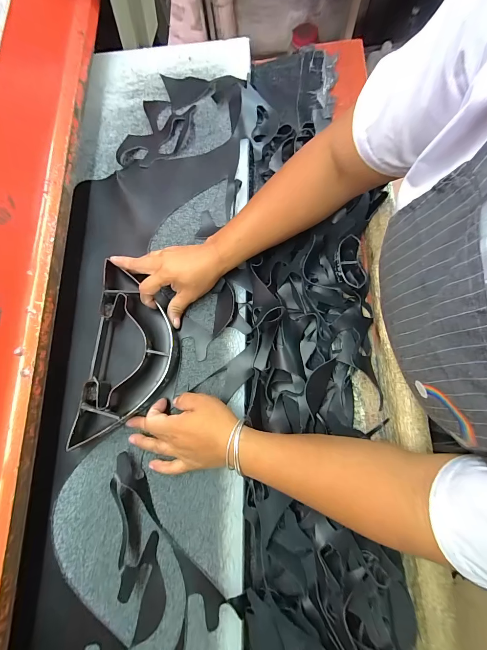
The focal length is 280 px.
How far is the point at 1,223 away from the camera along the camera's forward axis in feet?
1.14

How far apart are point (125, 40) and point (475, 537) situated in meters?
0.97

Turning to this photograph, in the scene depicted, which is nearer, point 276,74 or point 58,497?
point 58,497

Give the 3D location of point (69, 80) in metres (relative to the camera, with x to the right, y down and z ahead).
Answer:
(-0.284, -0.399, 0.465)

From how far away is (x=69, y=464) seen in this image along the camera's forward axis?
396 millimetres

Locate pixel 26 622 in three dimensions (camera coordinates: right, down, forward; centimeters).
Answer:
(-25.8, 35.3, 33.9)

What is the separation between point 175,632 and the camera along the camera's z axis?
34.1 cm

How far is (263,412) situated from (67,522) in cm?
29.7

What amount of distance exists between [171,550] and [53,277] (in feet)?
1.30

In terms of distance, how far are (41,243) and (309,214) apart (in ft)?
1.23

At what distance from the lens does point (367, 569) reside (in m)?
0.32

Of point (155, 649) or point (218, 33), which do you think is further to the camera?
point (218, 33)

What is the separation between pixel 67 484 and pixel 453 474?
454 mm

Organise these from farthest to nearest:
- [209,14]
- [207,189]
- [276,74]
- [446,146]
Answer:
[209,14]
[276,74]
[207,189]
[446,146]

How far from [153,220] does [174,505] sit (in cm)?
43.7

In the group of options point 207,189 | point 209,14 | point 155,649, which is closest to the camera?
point 155,649

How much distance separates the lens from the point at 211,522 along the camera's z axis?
0.37 m

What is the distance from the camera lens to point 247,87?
0.51 m

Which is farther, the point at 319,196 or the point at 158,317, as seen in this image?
the point at 158,317

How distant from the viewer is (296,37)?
56.73 inches

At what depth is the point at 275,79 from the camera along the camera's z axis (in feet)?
1.81

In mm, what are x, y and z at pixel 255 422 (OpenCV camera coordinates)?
(18, 142, 417)

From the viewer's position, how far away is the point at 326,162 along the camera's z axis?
340mm
